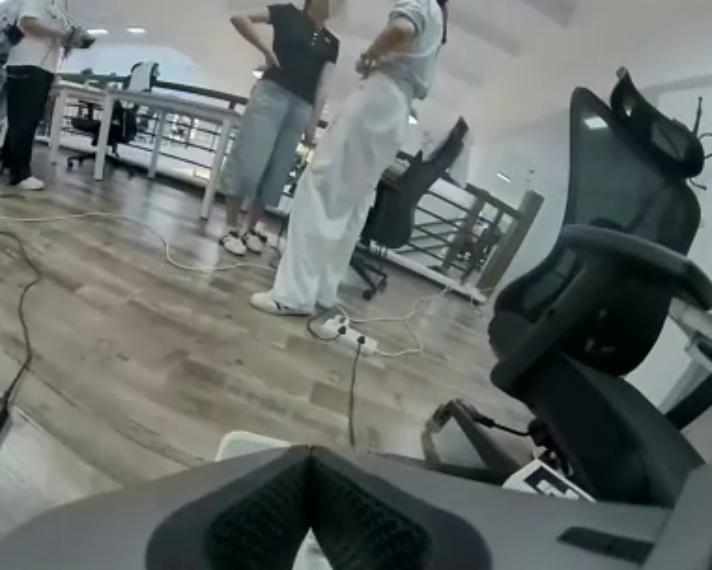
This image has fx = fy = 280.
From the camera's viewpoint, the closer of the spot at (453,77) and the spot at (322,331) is the spot at (322,331).
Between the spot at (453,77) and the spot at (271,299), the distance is 212.5 in.
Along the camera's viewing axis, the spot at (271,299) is 41.2 in out.
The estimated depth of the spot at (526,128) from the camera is 125.7 in.
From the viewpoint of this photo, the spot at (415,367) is 45.1 in away.
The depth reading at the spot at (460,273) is 121.6 in.
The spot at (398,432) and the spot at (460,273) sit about 102.5 in from each other.
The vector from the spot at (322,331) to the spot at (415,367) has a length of 16.4 in.
